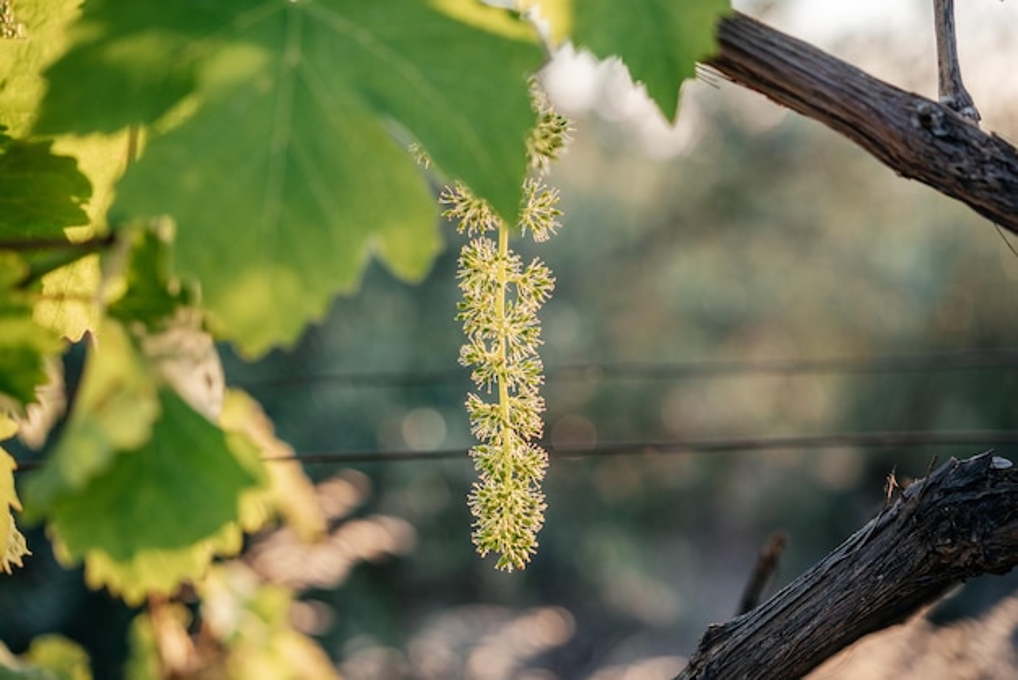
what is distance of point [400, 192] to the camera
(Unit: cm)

60.0 cm.

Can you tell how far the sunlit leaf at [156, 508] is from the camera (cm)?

58.7 cm.

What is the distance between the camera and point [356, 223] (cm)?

59.4 cm.

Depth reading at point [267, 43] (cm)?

60.8 cm.

